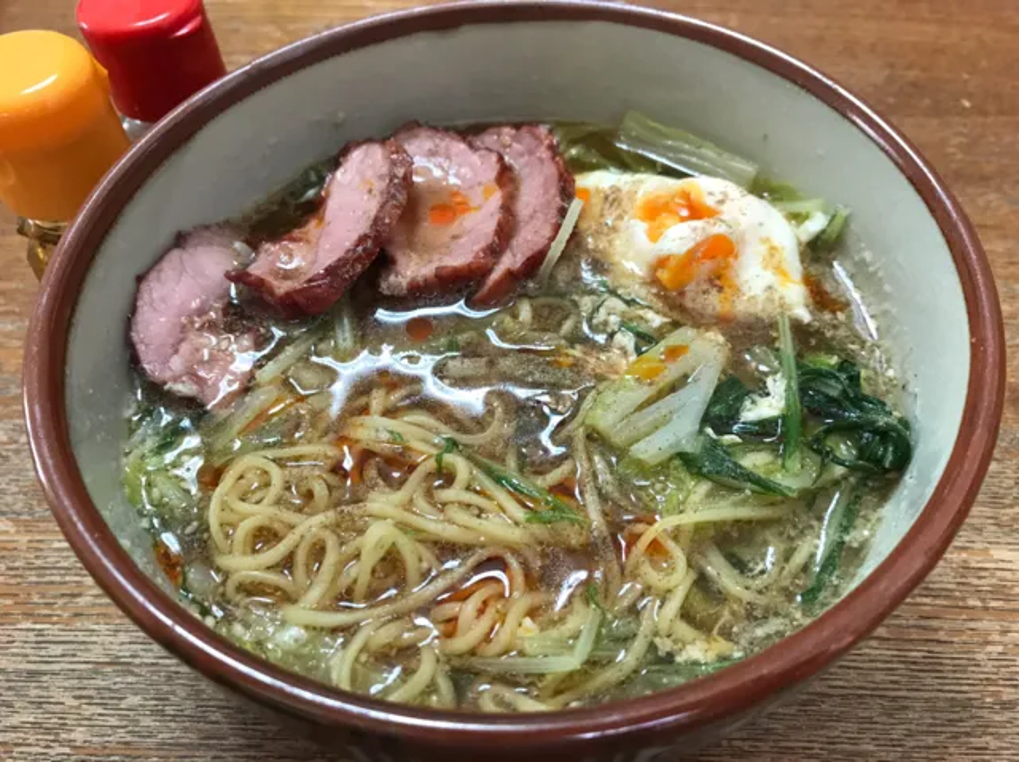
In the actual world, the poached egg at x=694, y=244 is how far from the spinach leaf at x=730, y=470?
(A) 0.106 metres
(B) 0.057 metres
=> (B)
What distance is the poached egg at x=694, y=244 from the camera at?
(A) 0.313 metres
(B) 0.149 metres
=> (A)
